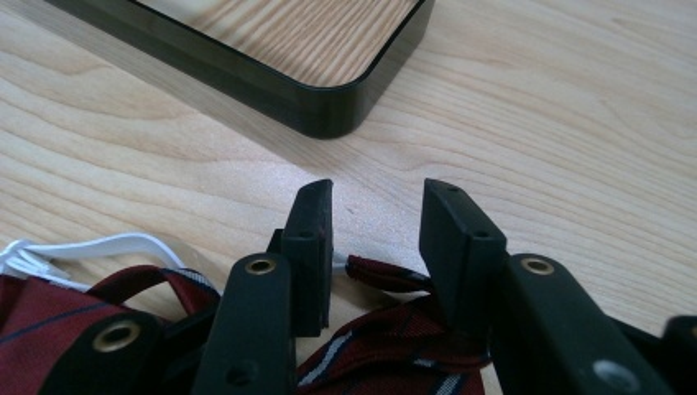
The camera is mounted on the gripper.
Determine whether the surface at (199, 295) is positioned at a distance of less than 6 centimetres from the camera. No.
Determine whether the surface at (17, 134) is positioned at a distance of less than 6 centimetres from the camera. No.
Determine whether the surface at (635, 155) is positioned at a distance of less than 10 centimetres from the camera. No.
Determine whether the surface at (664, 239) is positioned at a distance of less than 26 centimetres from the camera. Yes.
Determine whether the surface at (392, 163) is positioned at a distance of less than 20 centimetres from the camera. Yes.
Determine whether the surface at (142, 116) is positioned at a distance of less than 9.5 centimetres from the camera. No.
